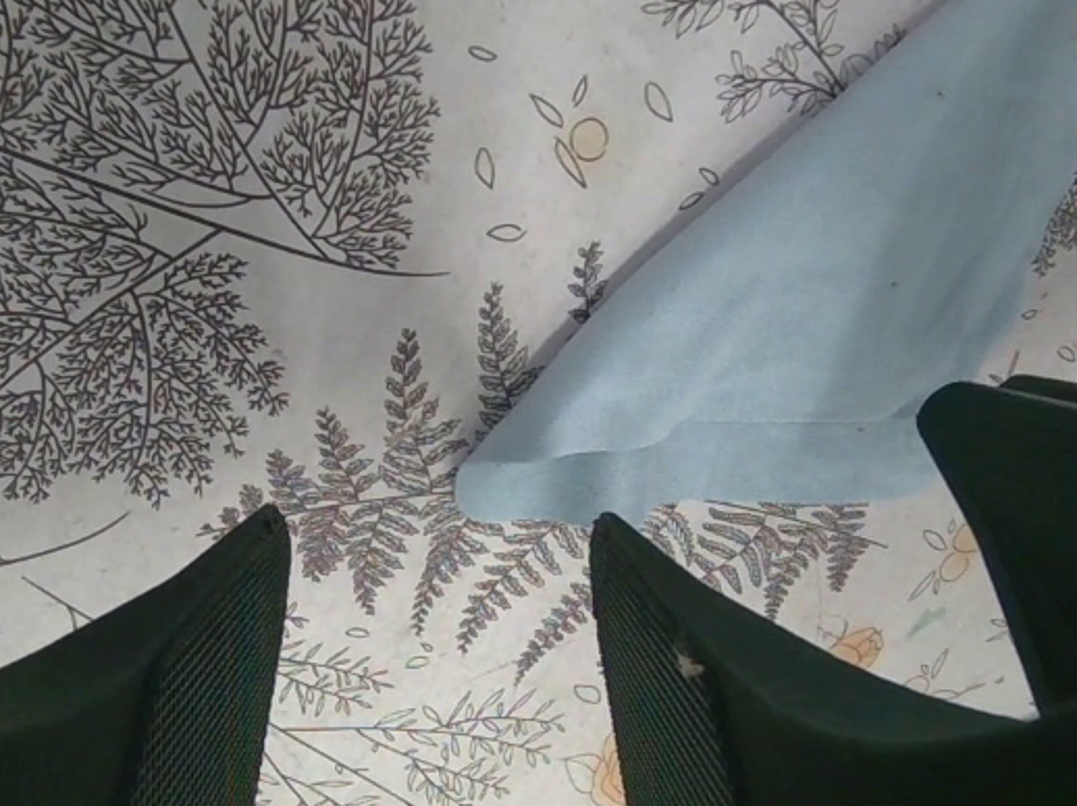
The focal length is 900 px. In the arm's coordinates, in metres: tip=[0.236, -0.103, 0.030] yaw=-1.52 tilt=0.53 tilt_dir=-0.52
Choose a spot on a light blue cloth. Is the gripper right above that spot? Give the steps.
Light blue cloth: pixel (753, 364)
Going straight down, the gripper lands at: (403, 456)
Offset right in the picture ≈ 0.076 m
Offset up in the picture ≈ 0.010 m
Picture right, in the arm's axes = (cos(yaw), sin(yaw)) = (cos(-1.52), sin(-1.52)) = (0.051, -0.999)
Picture up, in the arm's axes = (-sin(yaw), cos(yaw)) = (0.999, 0.051)
Move = offset right · picture right + offset up · picture up = 0.076 · (0.051, -0.999) + 0.010 · (0.999, 0.051) = (0.014, -0.075) m
Target = tip + move = (0.236, -0.103) + (0.014, -0.075) = (0.250, -0.178) m
Length of the move = √(0.014² + (-0.075)²) = 0.076 m
Lined up (within 0.02 m)? 0.076 ≥ 0.02, so no
